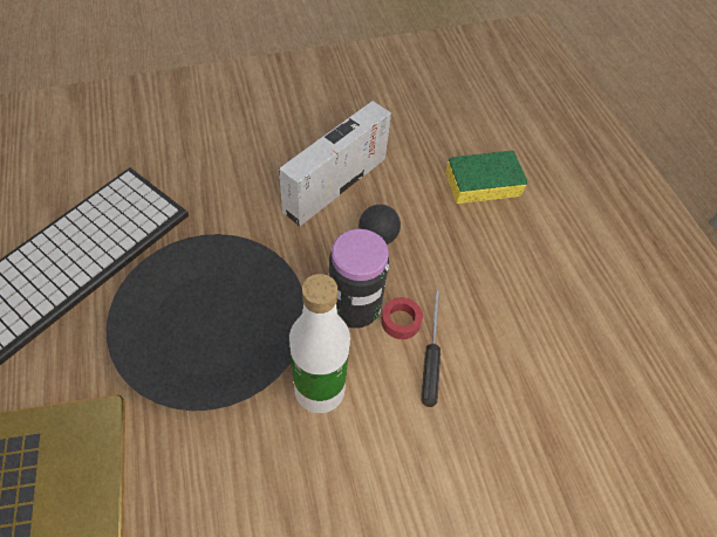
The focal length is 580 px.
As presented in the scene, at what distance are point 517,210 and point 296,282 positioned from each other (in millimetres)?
342

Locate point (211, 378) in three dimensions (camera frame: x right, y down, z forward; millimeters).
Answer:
(-176, 131, 675)

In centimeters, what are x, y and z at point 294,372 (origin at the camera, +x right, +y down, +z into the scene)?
(-6.8, 11.0, 60.6)

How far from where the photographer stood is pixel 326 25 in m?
2.100

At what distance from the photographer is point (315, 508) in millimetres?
611

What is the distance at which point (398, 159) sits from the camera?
0.894 m

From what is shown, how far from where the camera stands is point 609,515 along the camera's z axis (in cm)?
63.0

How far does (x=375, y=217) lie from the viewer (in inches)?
29.95

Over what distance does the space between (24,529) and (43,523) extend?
0.020 meters

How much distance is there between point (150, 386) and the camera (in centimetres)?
65.2

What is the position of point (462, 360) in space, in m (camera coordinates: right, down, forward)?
(0.125, 0.113, 0.716)

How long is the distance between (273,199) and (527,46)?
22.13 inches

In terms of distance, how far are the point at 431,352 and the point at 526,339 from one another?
0.127 meters

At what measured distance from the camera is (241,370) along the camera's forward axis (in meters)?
0.682

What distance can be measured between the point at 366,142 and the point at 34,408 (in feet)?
1.774

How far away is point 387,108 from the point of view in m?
0.956

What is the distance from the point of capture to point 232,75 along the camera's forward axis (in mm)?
983
